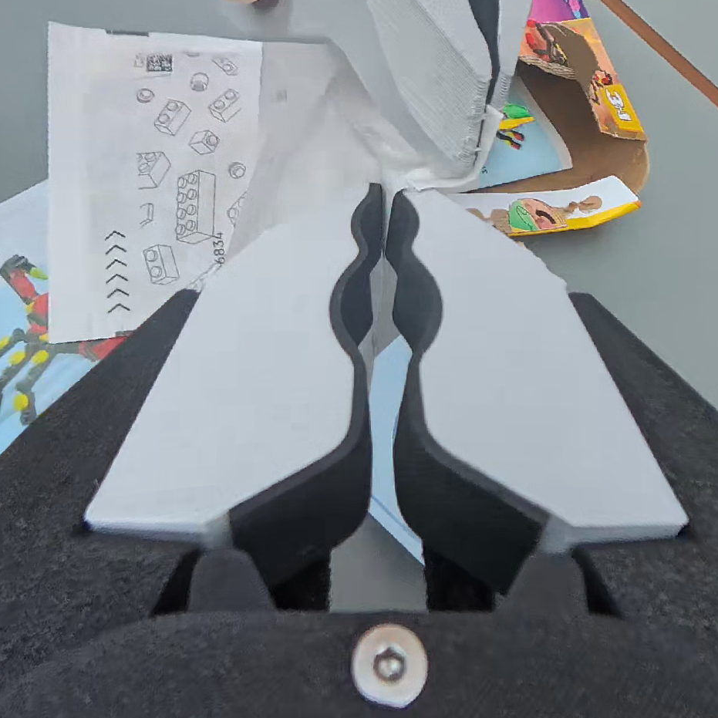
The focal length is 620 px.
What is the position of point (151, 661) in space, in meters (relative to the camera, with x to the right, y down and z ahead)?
(-0.016, 0.023, 0.056)

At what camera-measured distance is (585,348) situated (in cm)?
8.5

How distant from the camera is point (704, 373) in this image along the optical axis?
1.174ft

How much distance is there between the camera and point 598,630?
0.185 ft

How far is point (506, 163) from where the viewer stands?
0.331 meters

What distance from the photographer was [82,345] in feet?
0.812

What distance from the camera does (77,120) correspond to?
263 millimetres

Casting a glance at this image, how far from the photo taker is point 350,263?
9.9 centimetres

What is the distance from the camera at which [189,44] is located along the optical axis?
28.9 centimetres

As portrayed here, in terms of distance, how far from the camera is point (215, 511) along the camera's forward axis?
2.73 inches
